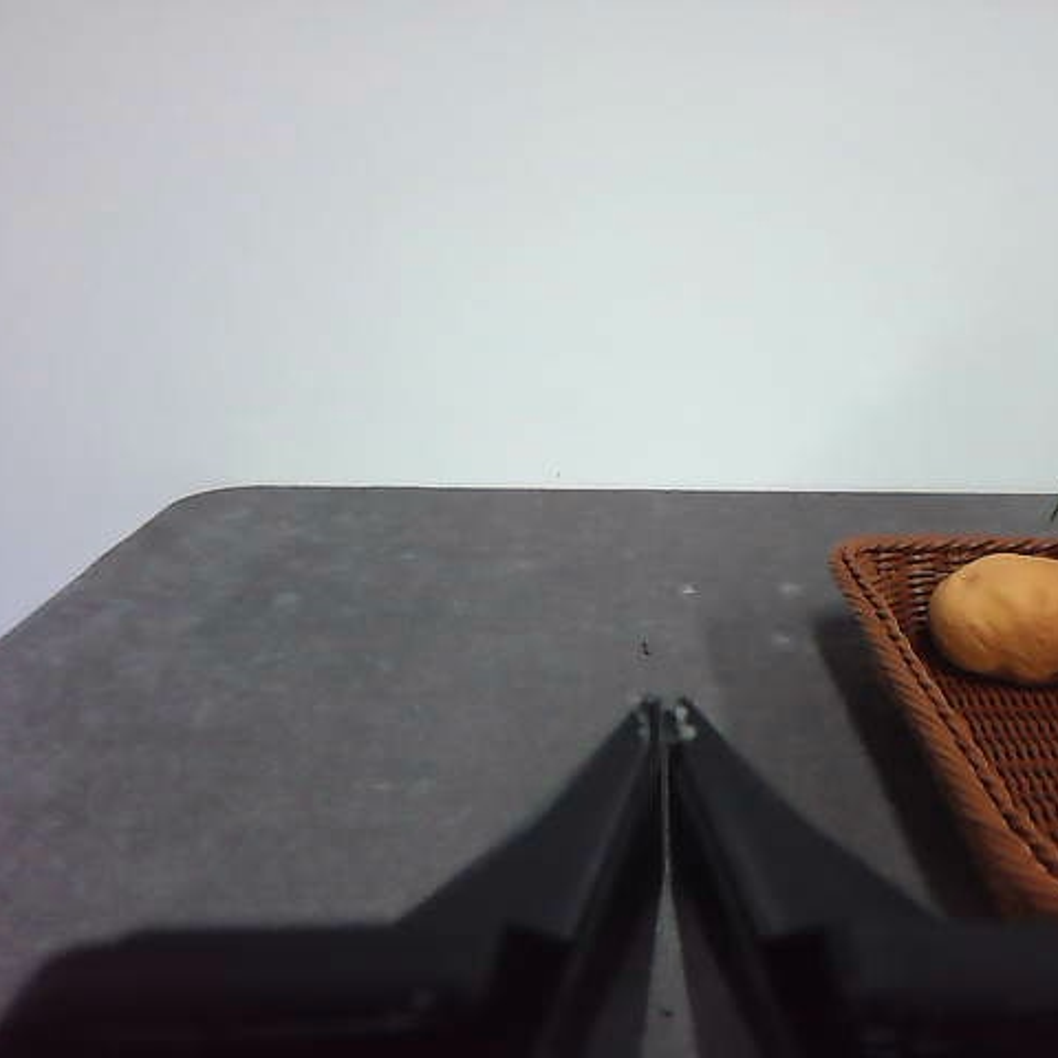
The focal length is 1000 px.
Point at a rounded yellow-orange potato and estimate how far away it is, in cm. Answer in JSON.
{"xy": [1023, 618], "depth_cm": 46.3}
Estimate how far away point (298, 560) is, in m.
0.638
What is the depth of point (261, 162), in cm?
70.4
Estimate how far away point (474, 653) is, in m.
0.524
